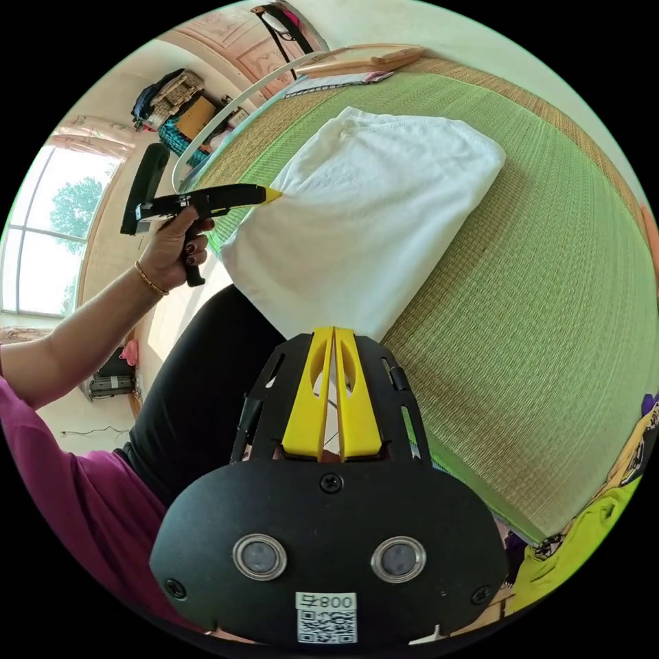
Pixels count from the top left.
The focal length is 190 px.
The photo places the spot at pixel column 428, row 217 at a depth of 167 mm.
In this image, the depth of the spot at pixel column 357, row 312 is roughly 189 mm.
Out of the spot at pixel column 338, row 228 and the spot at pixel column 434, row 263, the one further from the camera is the spot at pixel column 338, row 228.
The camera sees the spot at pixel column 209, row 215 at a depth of 185 mm.
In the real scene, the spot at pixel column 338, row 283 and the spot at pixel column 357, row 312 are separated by 38 mm, point to point.
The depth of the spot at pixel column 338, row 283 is 198 mm.
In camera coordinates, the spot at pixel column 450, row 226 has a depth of 159 mm.
